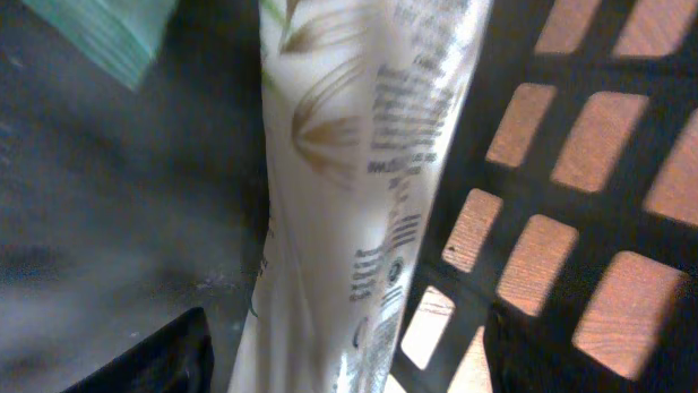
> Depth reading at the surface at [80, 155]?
9.5 centimetres
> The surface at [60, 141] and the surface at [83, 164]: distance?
0.8 centimetres
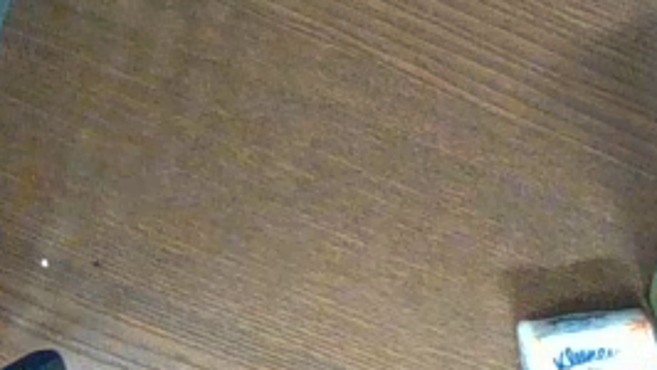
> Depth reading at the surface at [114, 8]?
36.7 centimetres
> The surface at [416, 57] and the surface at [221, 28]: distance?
8.6 centimetres
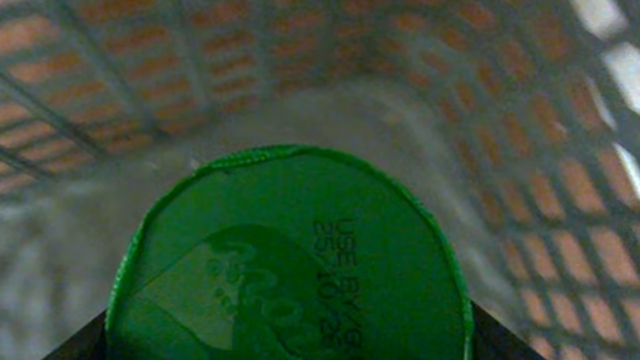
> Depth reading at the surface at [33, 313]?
24.4 centimetres
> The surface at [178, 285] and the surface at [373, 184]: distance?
4.1 centimetres
